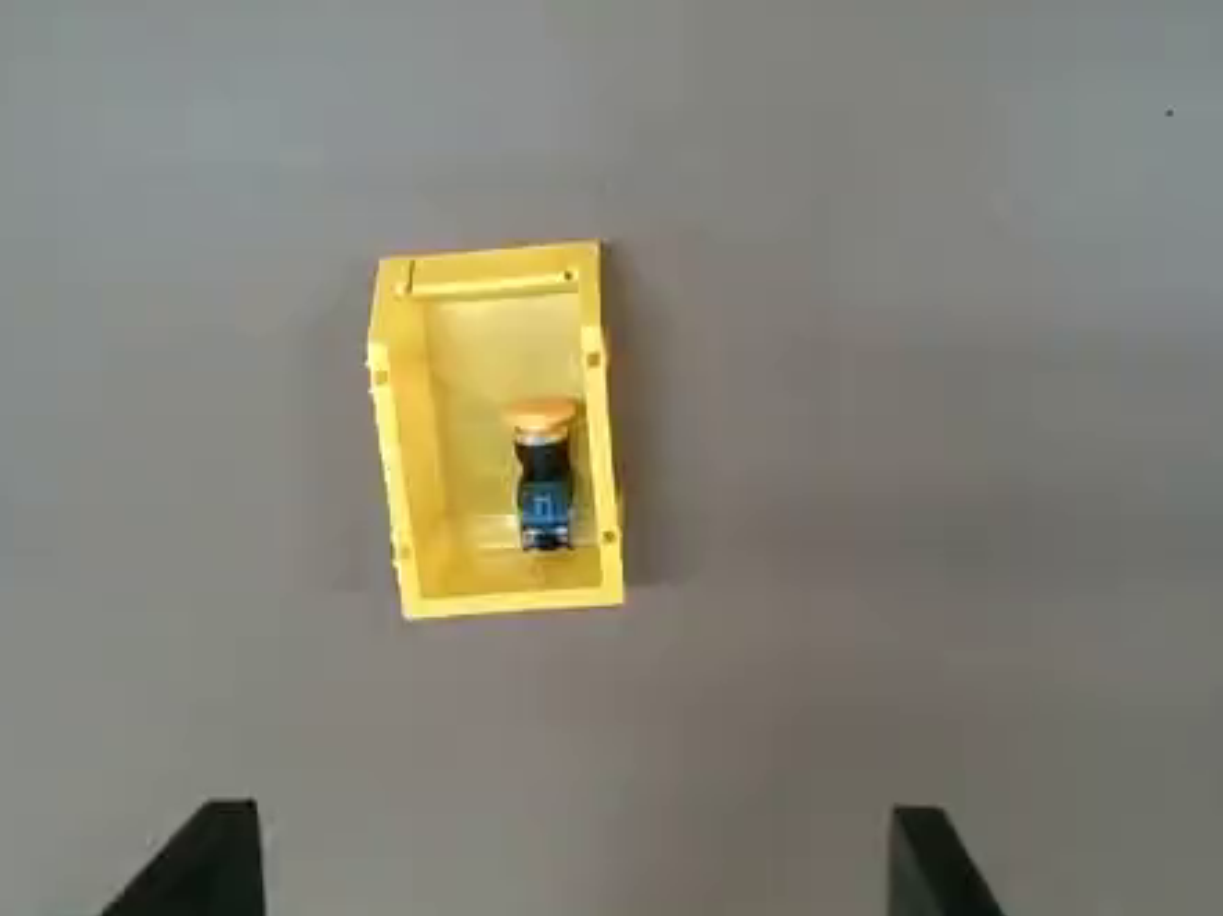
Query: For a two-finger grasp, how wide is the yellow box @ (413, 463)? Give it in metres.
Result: My estimate is 0.118 m.
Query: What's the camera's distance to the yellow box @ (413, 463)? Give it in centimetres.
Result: 55.6 cm or so.
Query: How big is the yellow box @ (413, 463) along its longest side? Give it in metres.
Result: 0.187 m.
